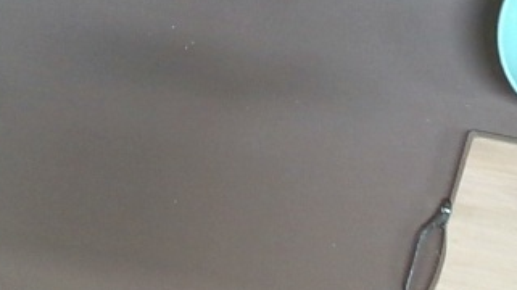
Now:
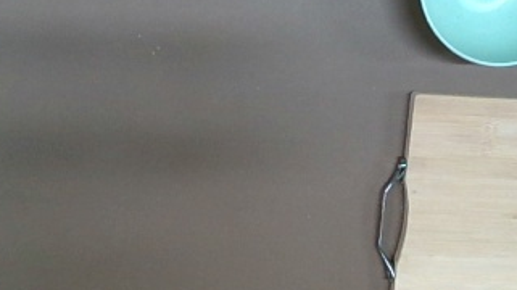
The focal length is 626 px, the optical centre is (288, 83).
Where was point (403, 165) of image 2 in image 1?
[447, 209]
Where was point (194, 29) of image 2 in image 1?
[233, 28]
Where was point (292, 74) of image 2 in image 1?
[336, 93]
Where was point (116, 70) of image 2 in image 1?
[144, 60]
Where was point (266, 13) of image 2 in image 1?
[317, 21]
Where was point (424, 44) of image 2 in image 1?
[493, 80]
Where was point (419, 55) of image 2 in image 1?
[486, 92]
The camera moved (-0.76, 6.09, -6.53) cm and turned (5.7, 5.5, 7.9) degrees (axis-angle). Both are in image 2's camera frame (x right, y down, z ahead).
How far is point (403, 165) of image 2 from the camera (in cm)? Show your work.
Same point in image 1: (447, 209)
Lens distortion: small
With the camera's turn undone = (447, 209) rotated by (-5.7, -5.5, -7.9) degrees = (407, 253)
Shift in y = 253 − 165 = 88 px
Pixels from centre = 253 − 83 = 170 px
Depth = (focal length × move down − pixels from centre × move ahead) / shift = (626 × 6.09 − 170 × (-6.53)) / 88 = (3812.34 − (-1110.1)) / 88 = 4922.44 / 88 = 55.9 cm
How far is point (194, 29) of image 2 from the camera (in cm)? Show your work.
Same point in image 1: (233, 28)
Lens distortion: small
With the camera's turn undone = (233, 28) rotated by (-5.7, -5.5, -7.9) degrees = (169, 102)
Shift in y = 102 − 29 = 73 px
Pixels from centre = 102 − 83 = 19 px
Depth = (focal length × move down − pixels from centre × move ahead) / shift = (626 × 6.09 − 19 × (-6.53)) / 73 = (3812.34 − (-124.07)) / 73 = 3936.41 / 73 = 53.9 cm
